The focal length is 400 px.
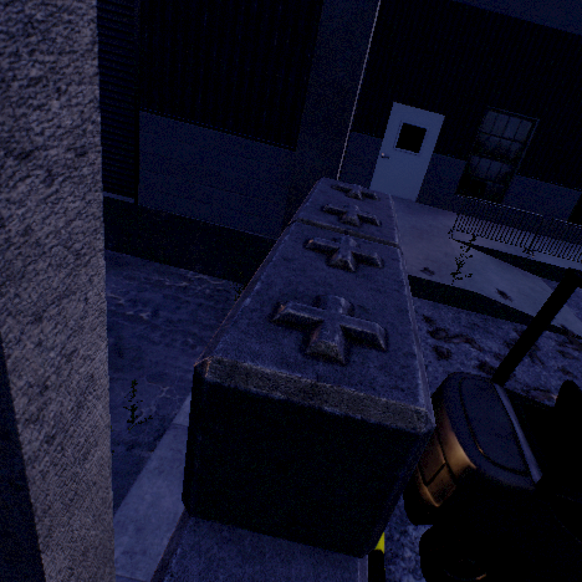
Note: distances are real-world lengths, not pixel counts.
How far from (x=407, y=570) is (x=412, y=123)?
435 inches

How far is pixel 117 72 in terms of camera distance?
6450 mm

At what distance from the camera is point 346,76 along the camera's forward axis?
546cm

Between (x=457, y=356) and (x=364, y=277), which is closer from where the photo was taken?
(x=364, y=277)

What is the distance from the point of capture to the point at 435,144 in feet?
36.5

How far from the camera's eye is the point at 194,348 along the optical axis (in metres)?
5.87

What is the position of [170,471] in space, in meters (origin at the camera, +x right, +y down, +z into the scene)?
(-0.95, 1.47, 3.31)

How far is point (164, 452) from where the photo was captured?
3466 millimetres

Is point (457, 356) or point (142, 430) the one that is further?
point (457, 356)

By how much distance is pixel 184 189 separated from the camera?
6.84 m

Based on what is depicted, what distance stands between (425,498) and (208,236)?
564cm

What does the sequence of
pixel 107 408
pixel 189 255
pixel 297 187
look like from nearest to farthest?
1. pixel 107 408
2. pixel 297 187
3. pixel 189 255

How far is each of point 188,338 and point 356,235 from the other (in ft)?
11.9

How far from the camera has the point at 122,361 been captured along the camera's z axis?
5.34 m

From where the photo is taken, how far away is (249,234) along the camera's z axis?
6.96m

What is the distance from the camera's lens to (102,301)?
0.87 meters

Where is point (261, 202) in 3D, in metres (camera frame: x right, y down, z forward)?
(-0.44, -1.46, 6.67)

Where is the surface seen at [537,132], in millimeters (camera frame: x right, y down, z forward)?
(6874, -4399, 10466)

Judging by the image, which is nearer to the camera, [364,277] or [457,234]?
[364,277]

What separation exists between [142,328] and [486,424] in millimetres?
4976

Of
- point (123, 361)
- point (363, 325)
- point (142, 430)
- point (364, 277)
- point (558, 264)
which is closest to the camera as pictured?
point (363, 325)

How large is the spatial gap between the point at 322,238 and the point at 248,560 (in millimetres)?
2063

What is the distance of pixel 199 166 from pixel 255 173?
3.01 ft
